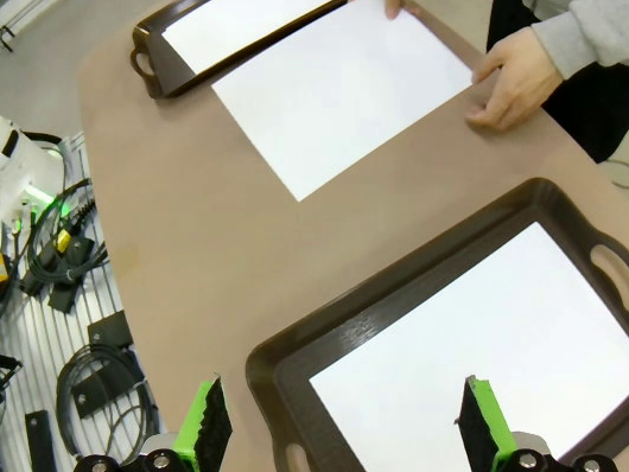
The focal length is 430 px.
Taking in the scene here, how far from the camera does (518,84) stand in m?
0.42

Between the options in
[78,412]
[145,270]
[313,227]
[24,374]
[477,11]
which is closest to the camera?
[313,227]

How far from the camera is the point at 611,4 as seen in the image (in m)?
0.33

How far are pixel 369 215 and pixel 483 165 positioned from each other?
0.15 m

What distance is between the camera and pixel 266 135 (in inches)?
22.23

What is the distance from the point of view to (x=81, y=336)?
2.247ft

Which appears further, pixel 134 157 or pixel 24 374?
pixel 24 374

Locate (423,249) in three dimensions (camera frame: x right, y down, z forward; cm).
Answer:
(11.5, 1.4, 44.3)

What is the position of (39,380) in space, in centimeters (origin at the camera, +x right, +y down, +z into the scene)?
(-53.4, 26.6, 67.4)

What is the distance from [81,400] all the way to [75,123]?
6.563 feet

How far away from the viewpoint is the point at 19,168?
0.72 metres

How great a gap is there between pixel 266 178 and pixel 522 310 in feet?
1.12

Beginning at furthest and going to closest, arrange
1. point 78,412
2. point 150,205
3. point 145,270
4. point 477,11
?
point 477,11 > point 78,412 > point 150,205 > point 145,270

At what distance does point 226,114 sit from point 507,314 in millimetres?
464

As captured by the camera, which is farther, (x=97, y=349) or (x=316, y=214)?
(x=97, y=349)

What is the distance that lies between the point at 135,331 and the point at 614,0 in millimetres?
683

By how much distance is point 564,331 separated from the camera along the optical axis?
371 mm

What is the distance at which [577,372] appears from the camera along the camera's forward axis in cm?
35.1

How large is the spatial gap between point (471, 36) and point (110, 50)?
5.093 ft

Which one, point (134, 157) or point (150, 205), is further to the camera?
point (134, 157)

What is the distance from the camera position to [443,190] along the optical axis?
0.47 metres

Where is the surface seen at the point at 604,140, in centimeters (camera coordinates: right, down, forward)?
(56.5, -19.7, 69.4)

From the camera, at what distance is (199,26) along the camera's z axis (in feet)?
2.36
